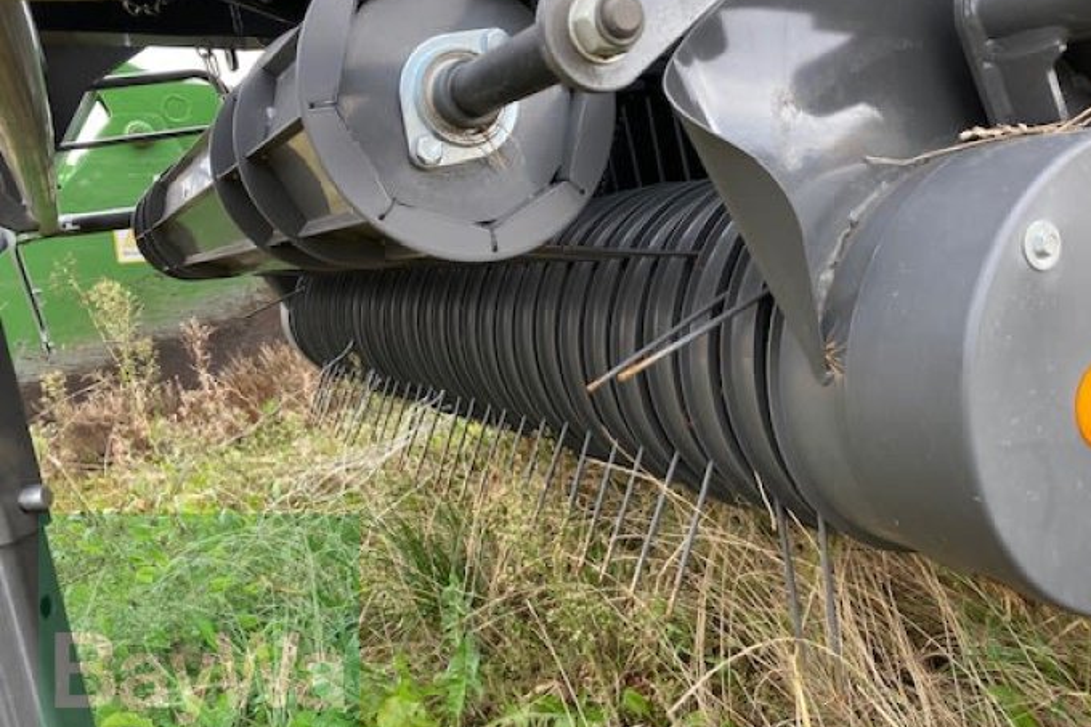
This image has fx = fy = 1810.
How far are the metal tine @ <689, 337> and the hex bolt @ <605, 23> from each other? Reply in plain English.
About 1.0 feet.
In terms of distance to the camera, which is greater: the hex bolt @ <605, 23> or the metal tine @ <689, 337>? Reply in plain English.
the metal tine
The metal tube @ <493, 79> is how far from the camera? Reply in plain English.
Its depth is about 4.1 feet.
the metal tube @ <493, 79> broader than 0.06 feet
Yes
